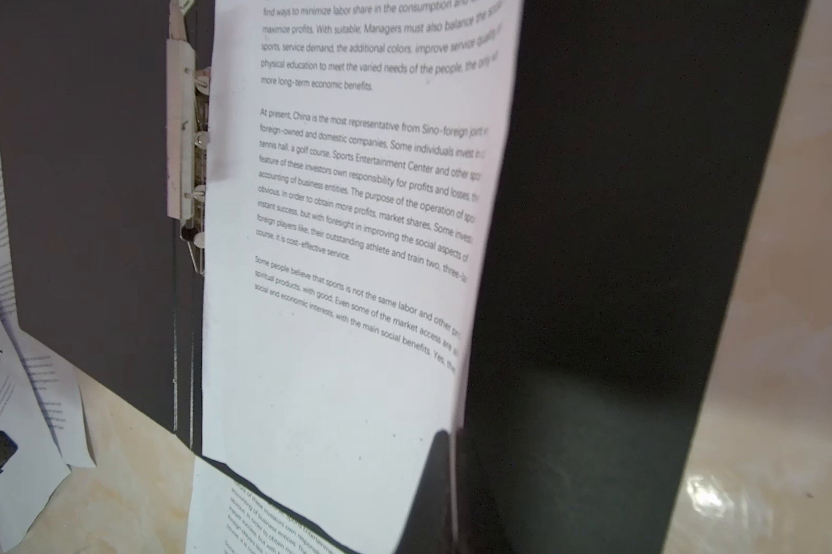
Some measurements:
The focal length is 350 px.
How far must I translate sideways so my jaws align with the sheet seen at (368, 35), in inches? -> left: 1.1
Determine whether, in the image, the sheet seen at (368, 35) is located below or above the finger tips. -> above
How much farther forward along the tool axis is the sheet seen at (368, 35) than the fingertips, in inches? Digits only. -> 3.5
